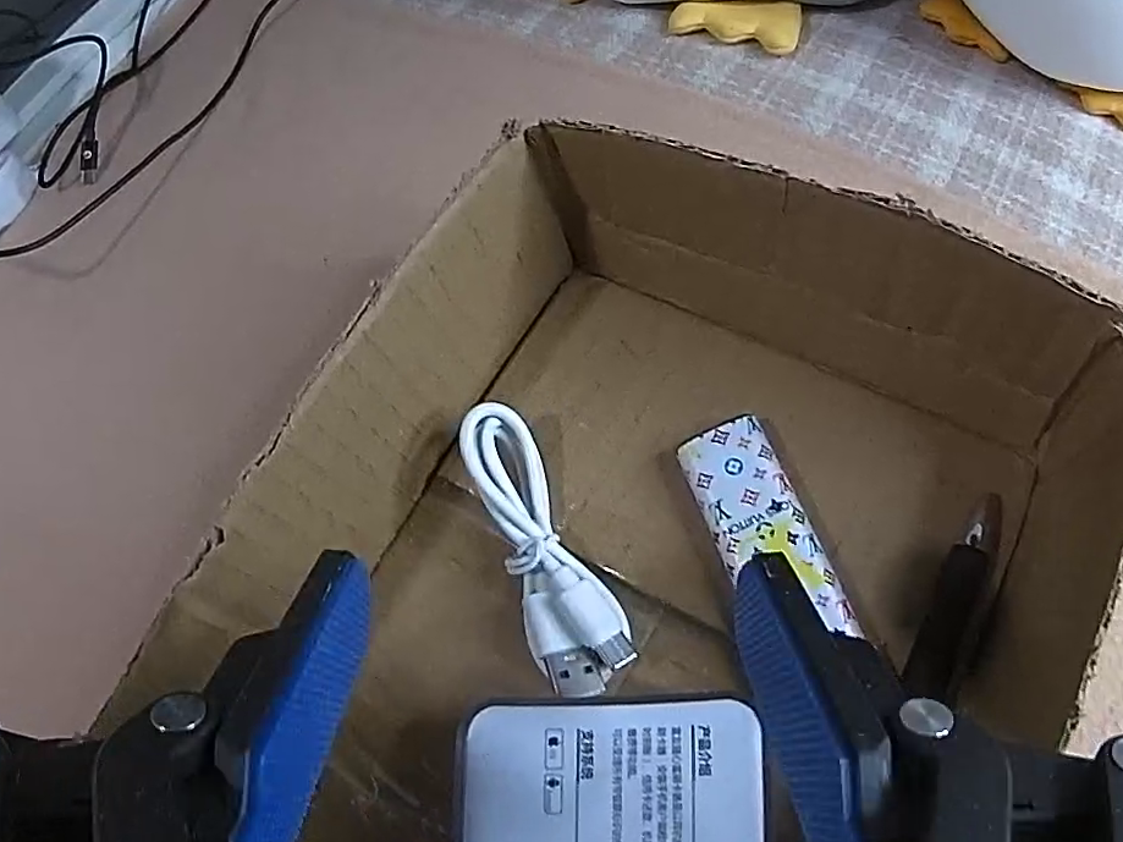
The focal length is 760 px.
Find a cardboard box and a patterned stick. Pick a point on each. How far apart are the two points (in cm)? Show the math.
Cardboard box: at (1084, 501), depth ≈ 13.0 cm
Patterned stick: at (747, 512), depth ≈ 17.6 cm
Difference in the image plane ≈ 6.6 cm
Depth difference = 17.6 − 13.0 = 4.6 cm
Total distance = √(difference in the image plane² + depth difference²) = √(6.6² + 4.6²) = 8.0 cm
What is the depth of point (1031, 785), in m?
0.063
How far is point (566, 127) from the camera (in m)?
0.190
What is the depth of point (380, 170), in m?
0.292
